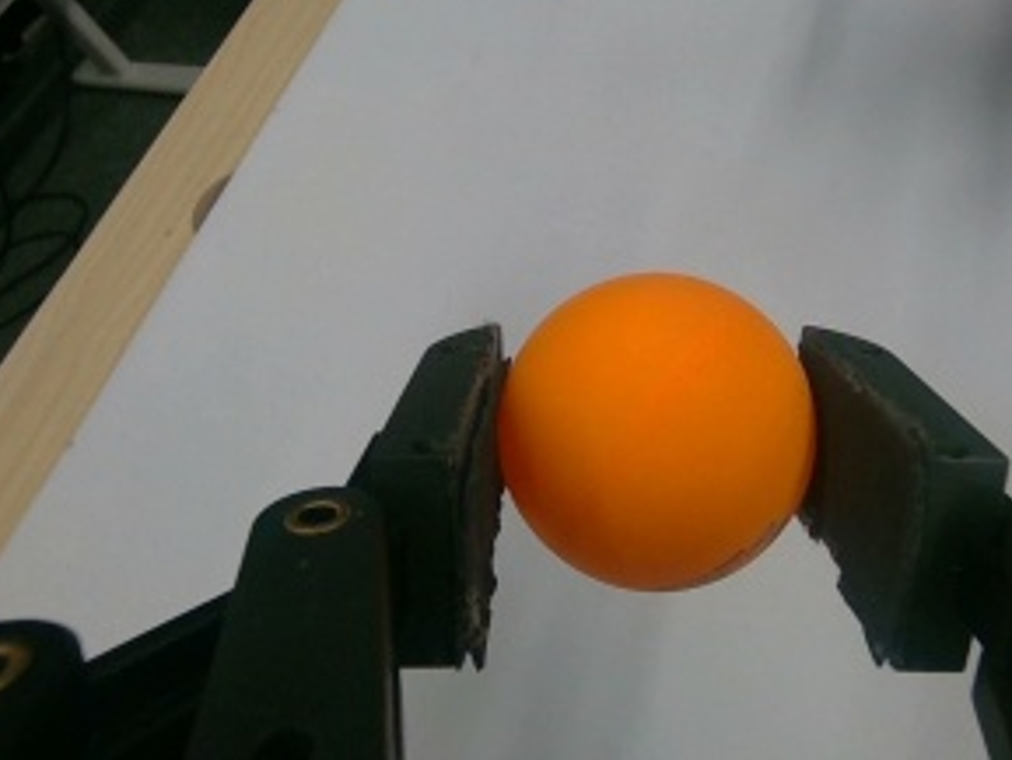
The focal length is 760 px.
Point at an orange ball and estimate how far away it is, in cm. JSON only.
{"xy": [653, 418], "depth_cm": 8.0}
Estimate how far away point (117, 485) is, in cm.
31.4
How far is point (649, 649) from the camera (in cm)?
24.1
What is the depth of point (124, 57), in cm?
158.4
